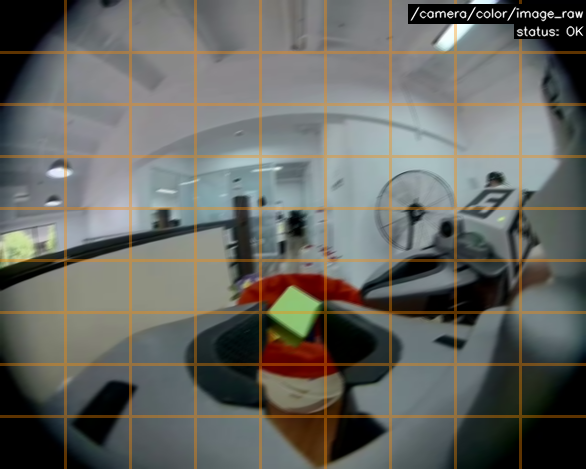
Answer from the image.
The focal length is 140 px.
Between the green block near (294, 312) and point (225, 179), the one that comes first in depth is the green block near (294, 312).
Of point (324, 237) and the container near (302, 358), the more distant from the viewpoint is point (324, 237).
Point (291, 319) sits 9.6 cm from the camera.
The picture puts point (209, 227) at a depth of 77.3 cm.
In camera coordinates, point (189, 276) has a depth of 57.4 cm.
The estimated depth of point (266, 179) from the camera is 329.6 cm.
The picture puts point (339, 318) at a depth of 8.2 cm.
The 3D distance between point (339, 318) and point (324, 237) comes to 256.6 cm.
